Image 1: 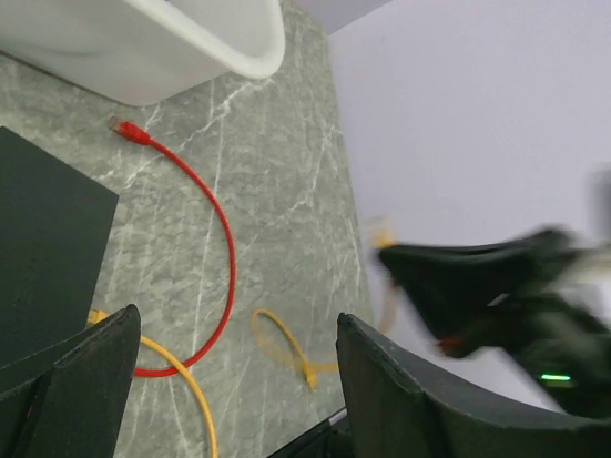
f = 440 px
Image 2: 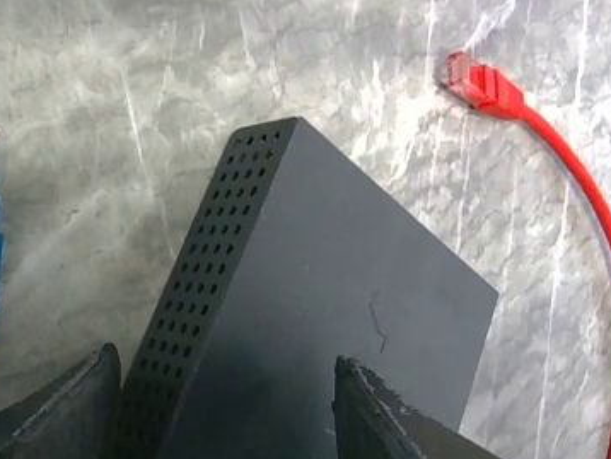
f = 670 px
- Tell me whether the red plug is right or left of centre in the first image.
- Left
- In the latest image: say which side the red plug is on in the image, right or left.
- Right
